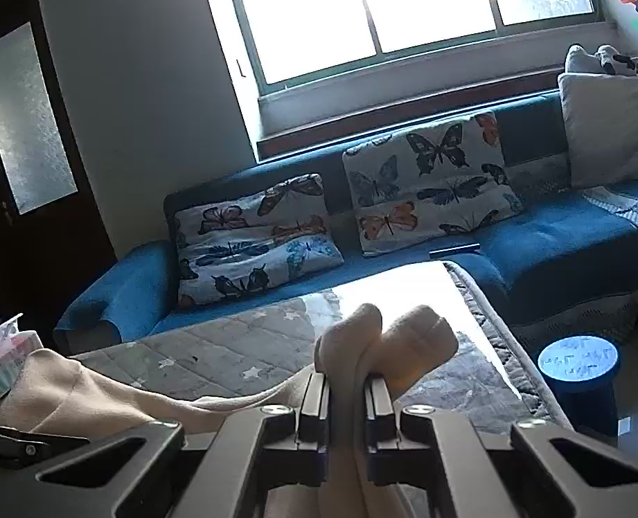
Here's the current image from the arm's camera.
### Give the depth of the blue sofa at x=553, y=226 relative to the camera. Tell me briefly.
Maybe 1.52 metres.

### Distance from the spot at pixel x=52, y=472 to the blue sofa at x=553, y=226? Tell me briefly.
approx 1.66 metres

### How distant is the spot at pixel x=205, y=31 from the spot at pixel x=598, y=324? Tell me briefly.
Around 1.87 metres, point to point.

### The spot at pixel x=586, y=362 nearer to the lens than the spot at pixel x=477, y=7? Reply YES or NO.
YES

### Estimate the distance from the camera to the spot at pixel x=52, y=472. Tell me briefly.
The camera is 0.07 metres from the spot at pixel x=52, y=472.

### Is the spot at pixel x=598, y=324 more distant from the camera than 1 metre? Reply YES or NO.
YES

